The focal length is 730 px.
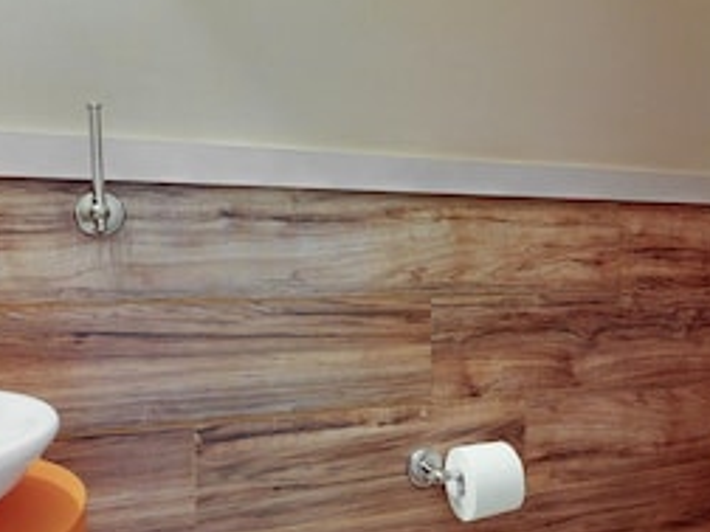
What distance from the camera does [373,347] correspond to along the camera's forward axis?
4.40ft

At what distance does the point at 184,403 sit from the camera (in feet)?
4.02

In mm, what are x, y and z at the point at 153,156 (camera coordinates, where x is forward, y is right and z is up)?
(1186, -319, 178)

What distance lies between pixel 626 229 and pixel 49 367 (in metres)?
1.16

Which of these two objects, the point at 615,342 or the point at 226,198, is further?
the point at 615,342

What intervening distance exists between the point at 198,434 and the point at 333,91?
0.64 m

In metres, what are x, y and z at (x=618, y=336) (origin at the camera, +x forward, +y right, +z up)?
(1.56, 0.57, -0.15)

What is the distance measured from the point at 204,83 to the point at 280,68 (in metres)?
0.14

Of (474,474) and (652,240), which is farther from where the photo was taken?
(652,240)

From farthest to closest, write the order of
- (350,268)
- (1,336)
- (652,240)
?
1. (652,240)
2. (350,268)
3. (1,336)

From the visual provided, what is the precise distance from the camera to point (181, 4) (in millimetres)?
1215

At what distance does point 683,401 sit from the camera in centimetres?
162

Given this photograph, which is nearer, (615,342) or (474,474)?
(474,474)

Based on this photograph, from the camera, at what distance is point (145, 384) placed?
47.3 inches

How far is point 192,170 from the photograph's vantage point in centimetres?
121

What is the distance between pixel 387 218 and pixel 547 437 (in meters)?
0.57

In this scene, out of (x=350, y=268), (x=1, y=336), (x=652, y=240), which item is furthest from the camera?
(x=652, y=240)

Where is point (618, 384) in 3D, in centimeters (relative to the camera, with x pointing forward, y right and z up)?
(156, 57, -25)

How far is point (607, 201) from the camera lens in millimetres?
1540

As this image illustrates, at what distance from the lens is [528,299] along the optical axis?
4.82 ft

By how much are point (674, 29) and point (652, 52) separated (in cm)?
9

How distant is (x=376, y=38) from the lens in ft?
4.41

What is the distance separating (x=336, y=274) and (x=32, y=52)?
0.60 metres
